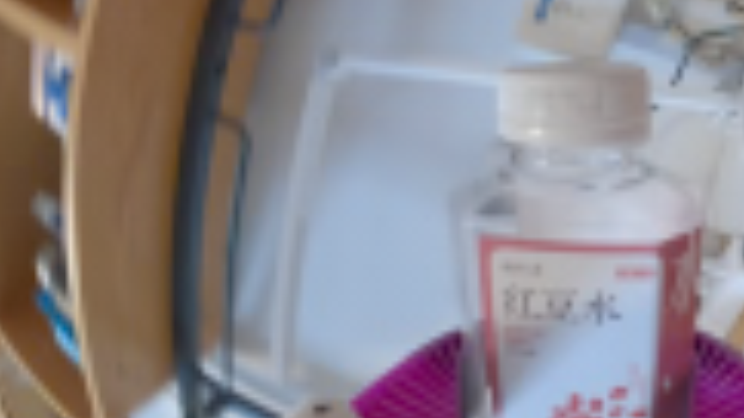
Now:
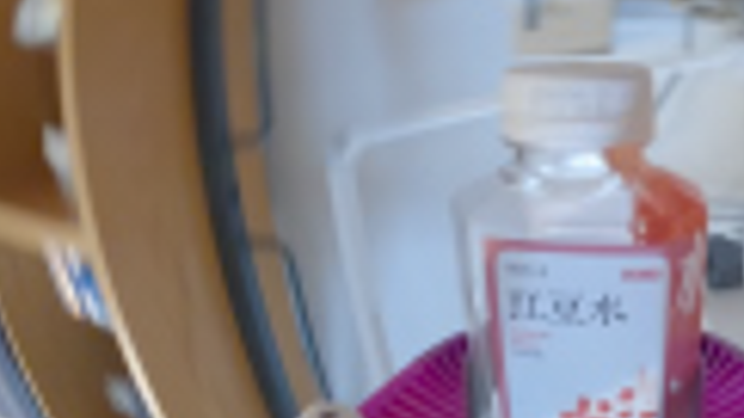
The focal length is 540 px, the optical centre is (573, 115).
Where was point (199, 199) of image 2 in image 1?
[189, 60]
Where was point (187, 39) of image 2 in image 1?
out of view
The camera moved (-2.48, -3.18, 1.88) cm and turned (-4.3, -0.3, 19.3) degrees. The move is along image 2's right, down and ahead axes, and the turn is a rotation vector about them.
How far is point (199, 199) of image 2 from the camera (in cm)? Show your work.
Match in image 1: (189, 60)
Lens distortion: too large to triangulate
Depth by eye: about 35.6 cm
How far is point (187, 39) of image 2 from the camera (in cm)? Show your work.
Match in image 1: out of view, so can't triangulate
Depth by eye: about 34.5 cm
